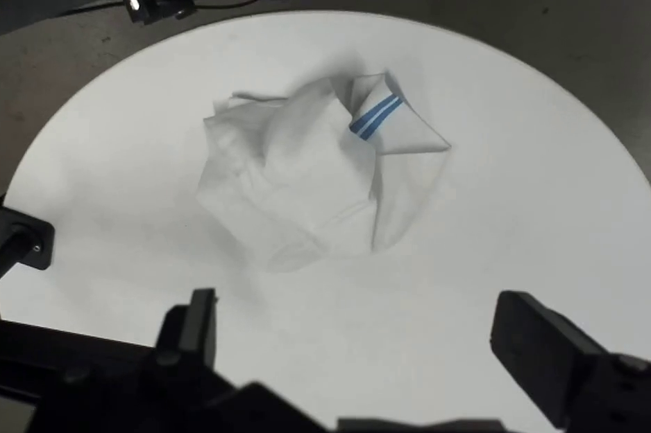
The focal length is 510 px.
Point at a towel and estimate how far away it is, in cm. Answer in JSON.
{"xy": [322, 168], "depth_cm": 48.3}
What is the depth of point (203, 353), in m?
0.12
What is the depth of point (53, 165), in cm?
63.9
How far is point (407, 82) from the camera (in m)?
0.51
